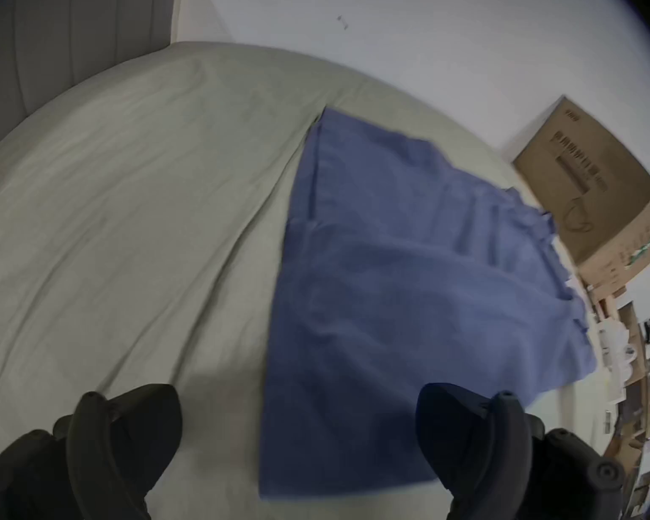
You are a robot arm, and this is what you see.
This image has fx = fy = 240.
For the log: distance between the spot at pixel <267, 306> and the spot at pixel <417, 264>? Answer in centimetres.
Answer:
12.1
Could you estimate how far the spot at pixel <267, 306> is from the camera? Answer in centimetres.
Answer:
12.4
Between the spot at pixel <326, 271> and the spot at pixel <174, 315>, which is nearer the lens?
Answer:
spot at pixel <174, 315>
